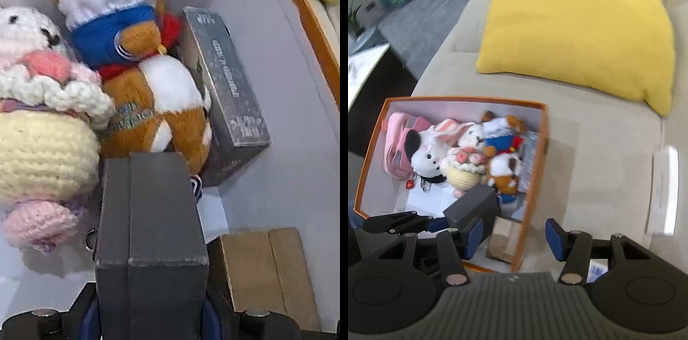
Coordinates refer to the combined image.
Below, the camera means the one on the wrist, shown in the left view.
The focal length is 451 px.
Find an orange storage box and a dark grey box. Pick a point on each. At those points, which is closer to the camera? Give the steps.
Orange storage box: pixel (312, 126), depth ≈ 19.4 cm
Dark grey box: pixel (152, 243), depth ≈ 12.0 cm
Comparison: 12.0 < 19.4
Closer: dark grey box
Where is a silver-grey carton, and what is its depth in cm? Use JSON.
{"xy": [230, 92], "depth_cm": 22.2}
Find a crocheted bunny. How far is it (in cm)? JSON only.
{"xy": [23, 122], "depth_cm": 16.6}
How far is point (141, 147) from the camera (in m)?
0.190
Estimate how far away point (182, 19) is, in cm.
23.8
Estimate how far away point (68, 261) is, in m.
0.218
